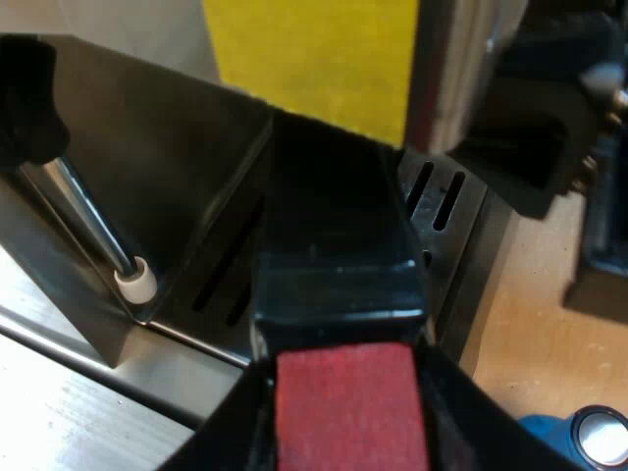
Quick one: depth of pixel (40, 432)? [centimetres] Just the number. 22.8
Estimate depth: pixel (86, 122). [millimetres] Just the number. 179
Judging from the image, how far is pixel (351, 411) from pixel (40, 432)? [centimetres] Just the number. 19.0
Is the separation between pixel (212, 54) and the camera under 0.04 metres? no
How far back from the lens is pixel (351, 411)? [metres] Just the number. 0.082
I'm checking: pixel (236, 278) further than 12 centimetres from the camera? yes
